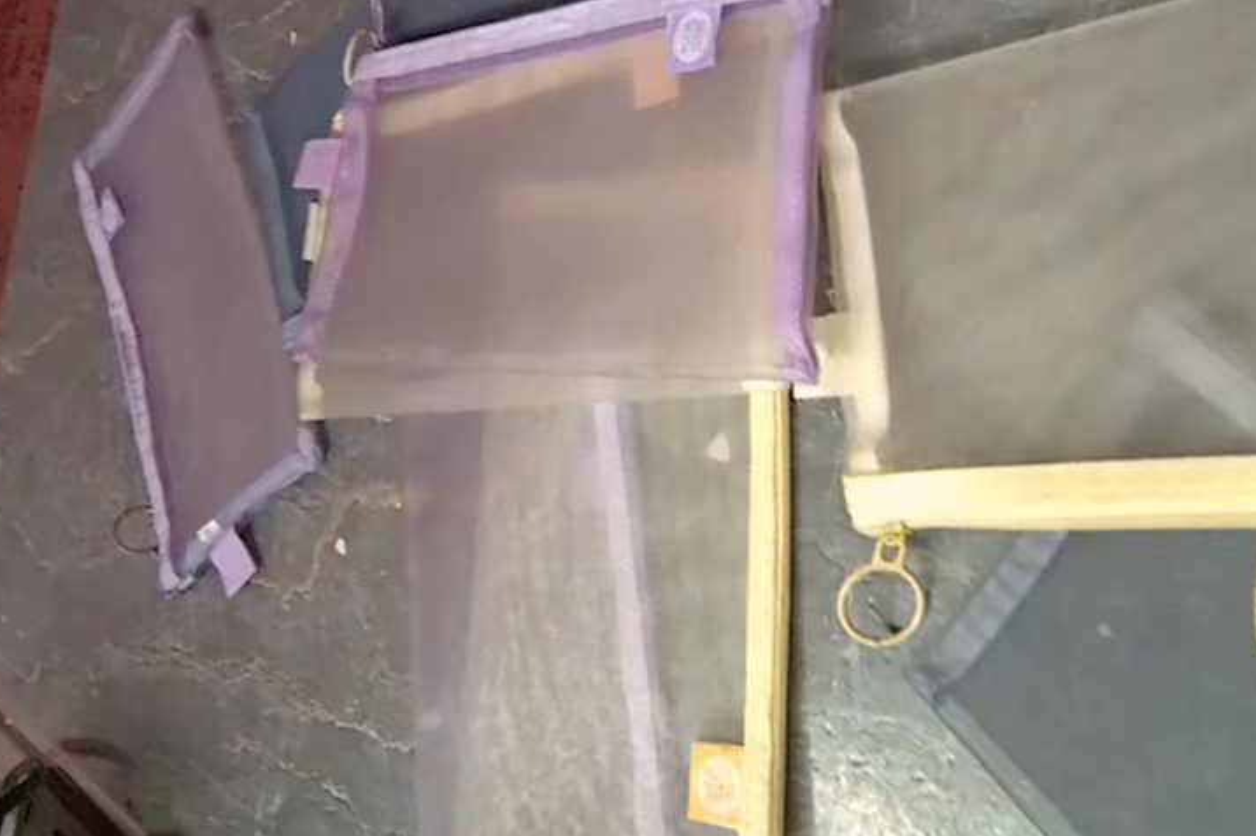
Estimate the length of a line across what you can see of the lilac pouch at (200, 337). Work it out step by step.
Physical span ≈ 24.4 cm
Edge pixels: (142, 68), (252, 576)
Apparent span = √((252 − 142)² + (576 − 68)²) = 520 px
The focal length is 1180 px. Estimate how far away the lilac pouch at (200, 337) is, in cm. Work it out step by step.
Depth = focal length × physical span / apparent span = 1180 × 24.4 / 520 = 55.4 cm
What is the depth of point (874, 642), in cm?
33.2
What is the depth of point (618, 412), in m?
0.400
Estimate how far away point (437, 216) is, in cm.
42.9
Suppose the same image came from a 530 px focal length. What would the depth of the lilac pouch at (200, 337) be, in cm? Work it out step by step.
Depth = focal length × physical span / apparent span = 530 × 24.4 / 520 = 24.9 cm
